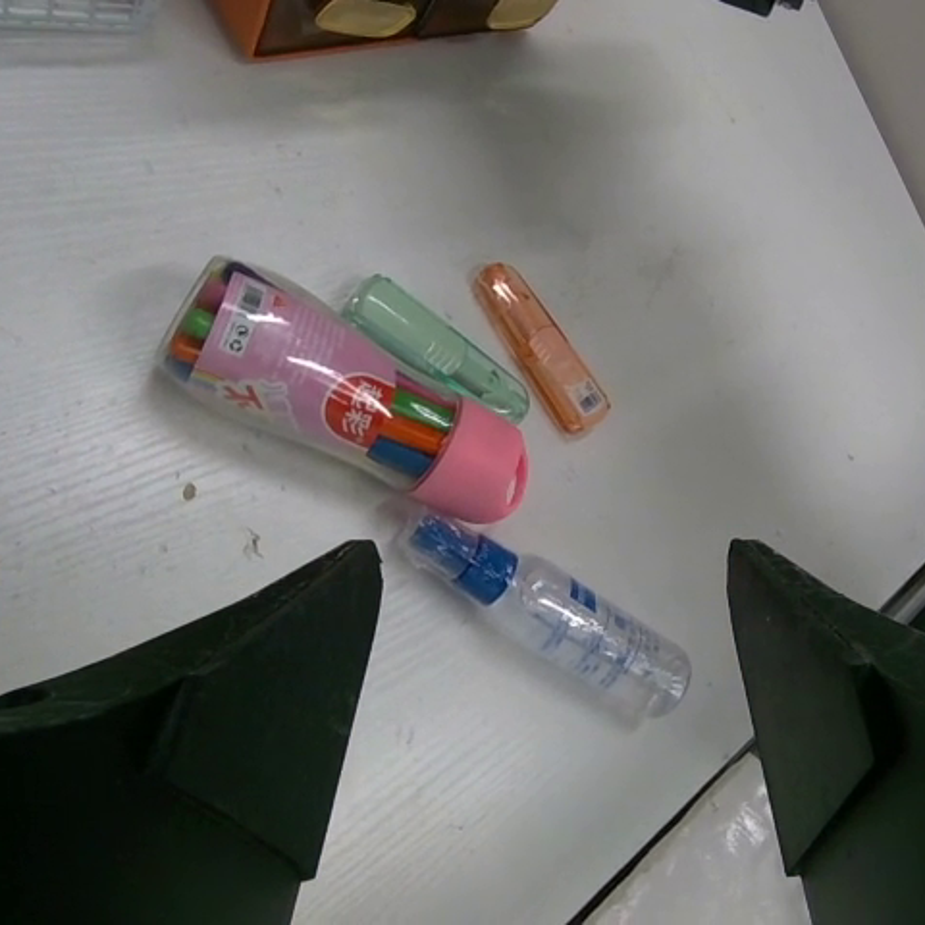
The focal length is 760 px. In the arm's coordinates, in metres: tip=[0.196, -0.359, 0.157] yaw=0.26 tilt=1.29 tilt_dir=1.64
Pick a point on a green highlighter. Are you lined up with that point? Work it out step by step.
Green highlighter: at (434, 347)
Spot straight below the gripper: (330, 638)
Error right in the image ≈ 0.026 m
Error up in the image ≈ 0.115 m
Image right, in the arm's axes = (cos(yaw), sin(yaw)) = (cos(0.26), sin(0.26)) = (0.966, 0.257)
Image up, in the arm's axes = (-sin(yaw), cos(yaw)) = (-0.257, 0.966)
Move = error right · image right + error up · image up = 0.026 · (0.966, 0.257) + 0.115 · (-0.257, 0.966) = (-0.004, 0.118) m
Goal = tip + move = (0.196, -0.359) + (-0.004, 0.118) = (0.192, -0.241) m
Distance to move = √((-0.004)² + 0.118²) = 0.118 m
Lined up (within 0.02 m)? 0.118 ≥ 0.02, so no
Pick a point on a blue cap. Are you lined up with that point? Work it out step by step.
Blue cap: at (480, 569)
Spot straight below the gripper: (330, 638)
Error right in the image ≈ 0.046 m
Error up in the image ≈ 0.026 m
Image right, in the arm's axes = (cos(yaw), sin(yaw)) = (cos(0.26), sin(0.26)) = (0.966, 0.257)
Image up, in the arm's axes = (-sin(yaw), cos(yaw)) = (-0.257, 0.966)
Move = error right · image right + error up · image up = 0.046 · (0.966, 0.257) + 0.026 · (-0.257, 0.966) = (0.038, 0.037) m
Goal = tip + move = (0.196, -0.359) + (0.038, 0.037) = (0.234, -0.322) m
Distance to move = √(0.038² + 0.037²) = 0.053 m
Lined up (within 0.02 m)? 0.053 ≥ 0.02, so no
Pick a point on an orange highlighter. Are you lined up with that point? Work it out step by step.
Orange highlighter: at (542, 347)
Spot straight below the gripper: (330, 638)
Error right in the image ≈ 0.076 m
Error up in the image ≈ 0.131 m
Image right, in the arm's axes = (cos(yaw), sin(yaw)) = (cos(0.26), sin(0.26)) = (0.966, 0.257)
Image up, in the arm's axes = (-sin(yaw), cos(yaw)) = (-0.257, 0.966)
Move = error right · image right + error up · image up = 0.076 · (0.966, 0.257) + 0.131 · (-0.257, 0.966) = (0.040, 0.146) m
Goal = tip + move = (0.196, -0.359) + (0.040, 0.146) = (0.236, -0.213) m
Distance to move = √(0.040² + 0.146²) = 0.151 m
Lined up (within 0.02 m)? 0.151 ≥ 0.02, so no
